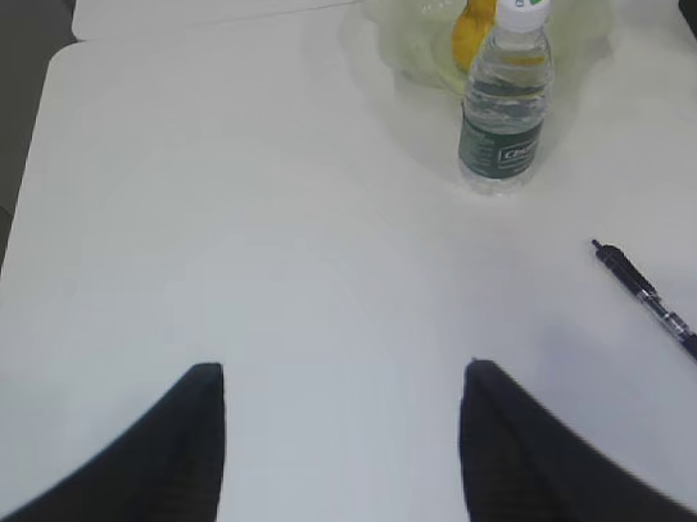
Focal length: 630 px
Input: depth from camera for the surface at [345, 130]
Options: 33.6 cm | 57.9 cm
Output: 57.9 cm
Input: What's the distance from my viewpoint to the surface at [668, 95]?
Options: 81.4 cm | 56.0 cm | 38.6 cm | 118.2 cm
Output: 56.0 cm
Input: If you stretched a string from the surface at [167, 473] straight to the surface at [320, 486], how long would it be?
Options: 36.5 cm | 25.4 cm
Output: 36.5 cm
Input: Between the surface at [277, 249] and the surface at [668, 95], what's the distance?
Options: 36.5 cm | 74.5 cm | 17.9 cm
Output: 36.5 cm
